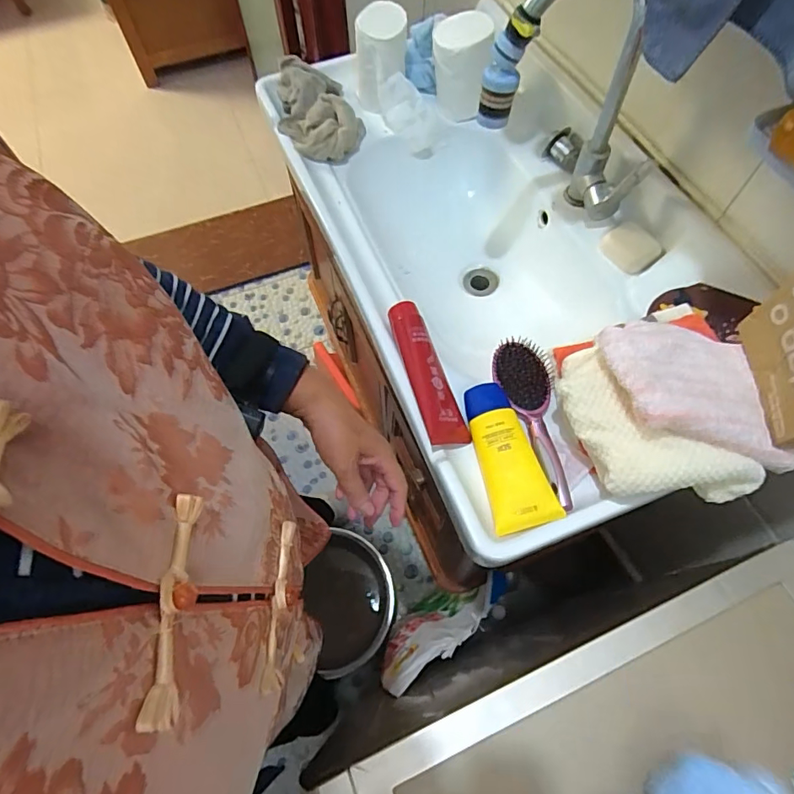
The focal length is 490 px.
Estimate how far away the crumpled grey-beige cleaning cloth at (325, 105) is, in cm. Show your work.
Endpoints: (279, 66), (358, 150)
Real size ≈ 20.1 cm
Size in the image = √((358 − 279)² + (150 − 66)²) = 115 px
Distance = focal length × real size ÷ size in the image = 490 × 20.1 ÷ 115 = 85.6 cm
